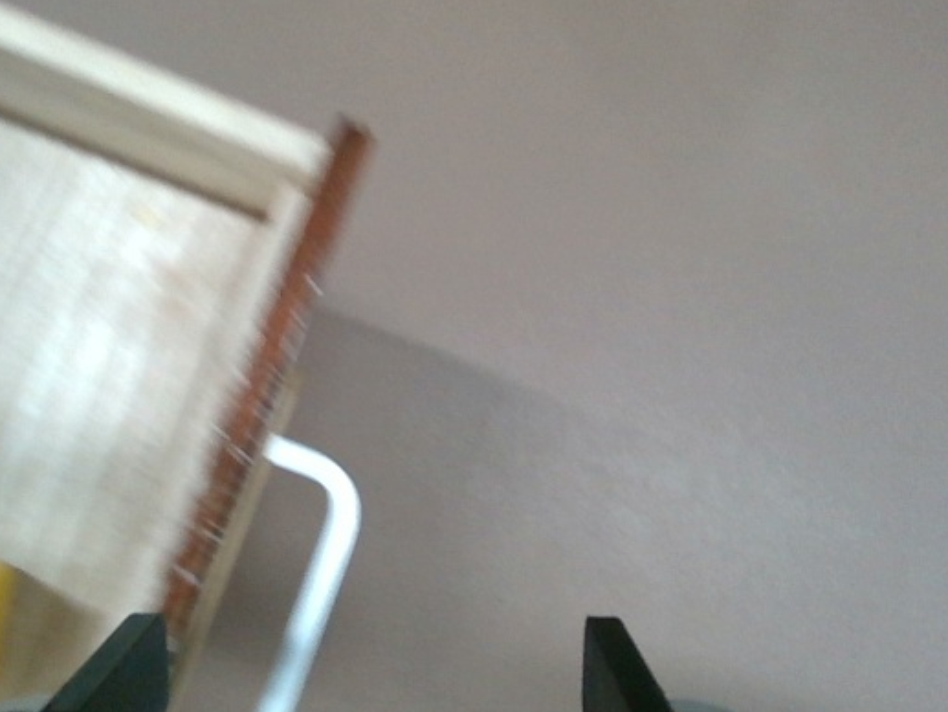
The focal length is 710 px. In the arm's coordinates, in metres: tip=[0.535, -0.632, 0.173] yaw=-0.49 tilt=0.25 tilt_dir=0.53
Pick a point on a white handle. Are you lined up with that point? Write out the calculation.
White handle: at (290, 456)
Going straight down, the gripper lands at: (350, 564)
Gap right in the picture ≈ -0.023 m
Gap up in the picture ≈ 0.049 m
Picture right, in the arm's axes = (cos(yaw), sin(yaw)) = (cos(-0.49), sin(-0.49)) = (0.882, -0.471)
Picture up, in the arm's axes = (-sin(yaw), cos(yaw)) = (0.471, 0.882)
Move = gap right × picture right + gap up × picture up = -0.023 × (0.882, -0.471) + 0.049 × (0.471, 0.882) = (0.003, 0.054) m
Goal = tip + move = (0.535, -0.632) + (0.003, 0.054) = (0.538, -0.578) m
Length of the move = √(0.003² + 0.054²) = 0.054 m
Lined up (within 0.02 m)? 0.054 ≥ 0.02, so no
